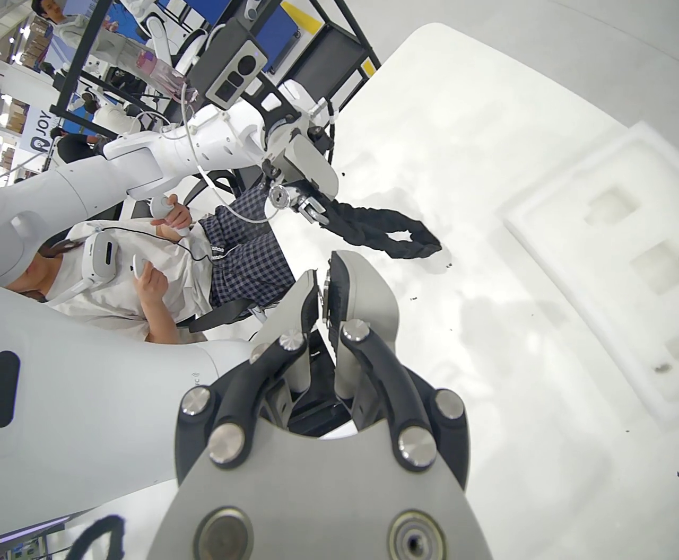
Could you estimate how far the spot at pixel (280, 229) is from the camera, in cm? 68.4 cm.
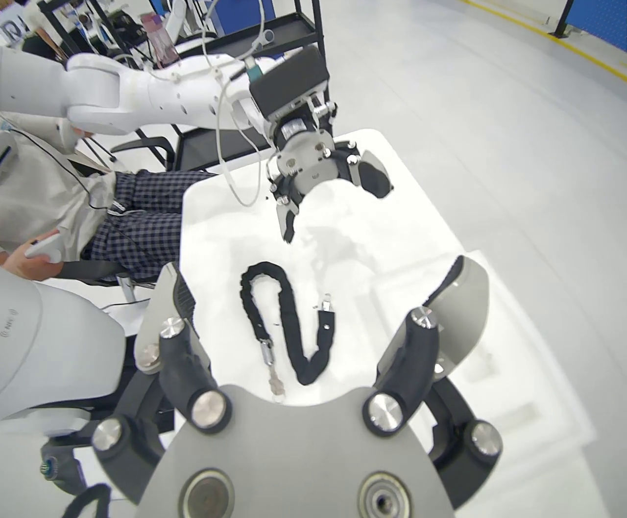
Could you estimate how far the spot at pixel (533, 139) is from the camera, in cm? 129.9 cm.
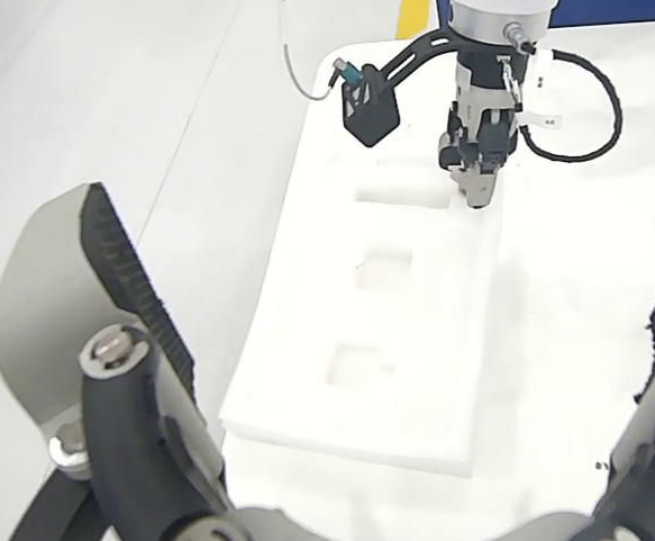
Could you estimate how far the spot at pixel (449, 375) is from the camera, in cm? 42.2 cm.
